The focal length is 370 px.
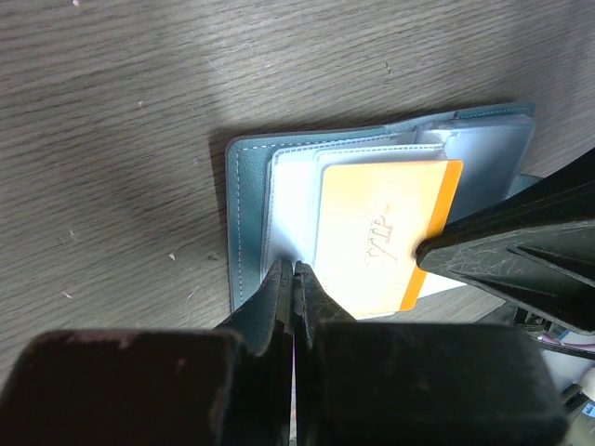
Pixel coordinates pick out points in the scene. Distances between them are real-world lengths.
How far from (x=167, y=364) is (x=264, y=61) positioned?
4.02 inches

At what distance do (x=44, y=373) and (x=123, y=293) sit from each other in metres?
0.104

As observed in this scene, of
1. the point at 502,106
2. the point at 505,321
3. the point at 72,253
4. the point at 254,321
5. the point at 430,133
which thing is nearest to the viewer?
the point at 254,321

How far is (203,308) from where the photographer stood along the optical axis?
0.148 meters

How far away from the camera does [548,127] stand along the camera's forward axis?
0.205 m

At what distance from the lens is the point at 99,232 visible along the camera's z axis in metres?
0.113

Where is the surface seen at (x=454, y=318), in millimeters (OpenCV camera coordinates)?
(114, 68, 266)

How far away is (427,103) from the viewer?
0.501 feet

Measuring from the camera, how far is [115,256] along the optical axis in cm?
11.9

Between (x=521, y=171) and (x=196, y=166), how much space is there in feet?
0.622

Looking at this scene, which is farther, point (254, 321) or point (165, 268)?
point (165, 268)

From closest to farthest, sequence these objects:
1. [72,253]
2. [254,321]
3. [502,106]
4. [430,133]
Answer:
1. [254,321]
2. [72,253]
3. [430,133]
4. [502,106]

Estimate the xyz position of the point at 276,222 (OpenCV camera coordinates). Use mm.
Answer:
(-8, -1, 135)

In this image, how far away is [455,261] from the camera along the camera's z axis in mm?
154

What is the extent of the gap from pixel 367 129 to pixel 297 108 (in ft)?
0.091

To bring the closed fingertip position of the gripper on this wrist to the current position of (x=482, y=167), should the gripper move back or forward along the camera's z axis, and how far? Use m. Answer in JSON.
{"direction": "forward", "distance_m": 0.019}

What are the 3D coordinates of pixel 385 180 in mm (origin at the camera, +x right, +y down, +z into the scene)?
(32, -17, 136)

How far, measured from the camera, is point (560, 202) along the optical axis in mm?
138

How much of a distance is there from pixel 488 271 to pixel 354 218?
0.217ft

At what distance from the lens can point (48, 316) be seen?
118 millimetres

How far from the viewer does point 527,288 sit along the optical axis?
162 millimetres

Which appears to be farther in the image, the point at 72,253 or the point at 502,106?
the point at 502,106

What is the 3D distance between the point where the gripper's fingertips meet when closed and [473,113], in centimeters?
10.5

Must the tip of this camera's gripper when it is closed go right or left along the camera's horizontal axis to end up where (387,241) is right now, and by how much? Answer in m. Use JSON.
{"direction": "right", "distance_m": 0.040}

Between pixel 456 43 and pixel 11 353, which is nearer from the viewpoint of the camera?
pixel 11 353

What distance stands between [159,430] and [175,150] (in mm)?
96

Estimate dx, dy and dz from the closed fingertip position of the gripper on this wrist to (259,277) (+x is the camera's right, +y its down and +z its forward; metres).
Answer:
(-0.012, 0.003, -0.001)
